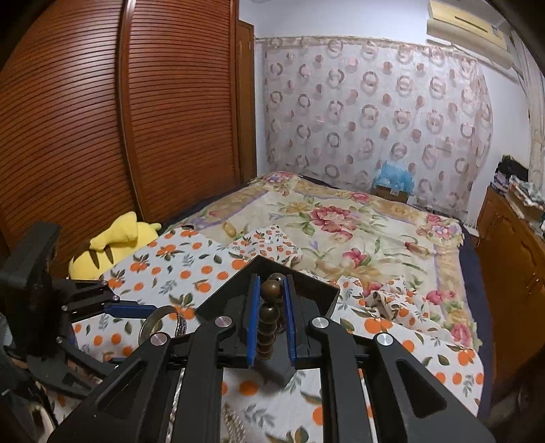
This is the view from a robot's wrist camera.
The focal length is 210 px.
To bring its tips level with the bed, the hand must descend 153 mm.
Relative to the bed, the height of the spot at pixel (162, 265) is 0 mm.
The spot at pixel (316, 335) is 181 mm above the bed.
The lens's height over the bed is 257 mm.
